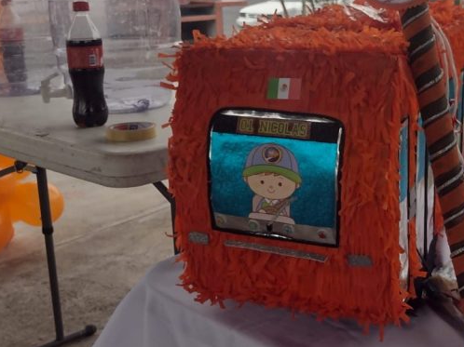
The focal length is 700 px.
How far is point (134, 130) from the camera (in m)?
1.251
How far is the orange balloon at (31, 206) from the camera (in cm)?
306.8
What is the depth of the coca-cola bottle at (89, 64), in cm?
136.9
